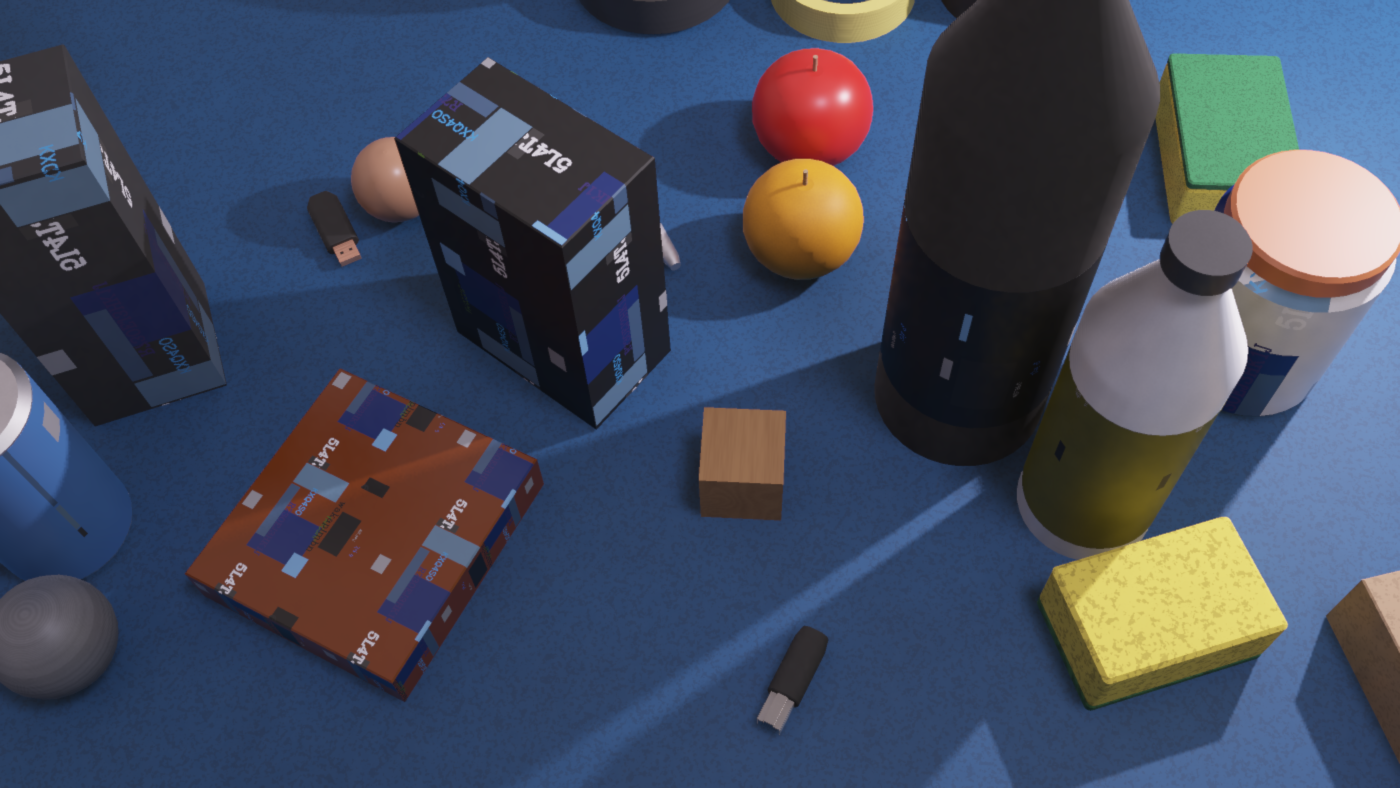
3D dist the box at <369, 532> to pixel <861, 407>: 26cm.
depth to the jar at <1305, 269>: 61cm.
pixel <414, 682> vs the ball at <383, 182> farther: The ball at <383, 182>.
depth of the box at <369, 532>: 65cm.
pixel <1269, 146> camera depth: 75cm.
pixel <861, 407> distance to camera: 71cm.
